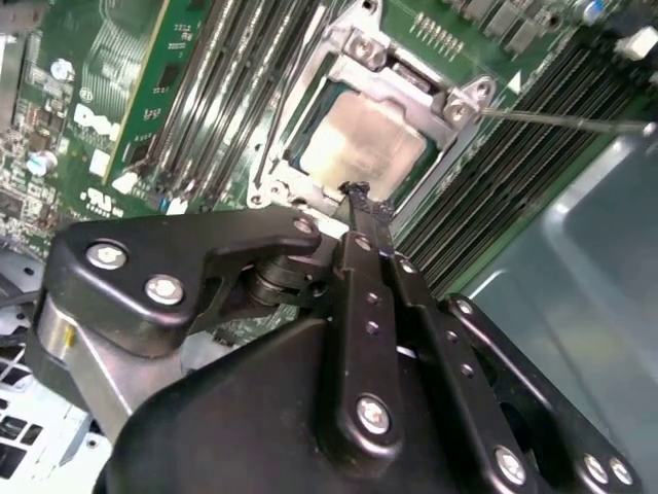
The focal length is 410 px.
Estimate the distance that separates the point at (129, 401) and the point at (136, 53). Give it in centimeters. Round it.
Approximately 15 cm
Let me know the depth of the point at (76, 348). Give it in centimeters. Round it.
Approximately 7 cm
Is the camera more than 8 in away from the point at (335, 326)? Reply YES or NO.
NO
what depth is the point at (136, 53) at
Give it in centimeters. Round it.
Approximately 16 cm
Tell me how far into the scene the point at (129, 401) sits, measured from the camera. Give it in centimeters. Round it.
Approximately 6 cm
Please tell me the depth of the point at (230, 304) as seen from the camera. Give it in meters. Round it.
Approximately 0.10 m
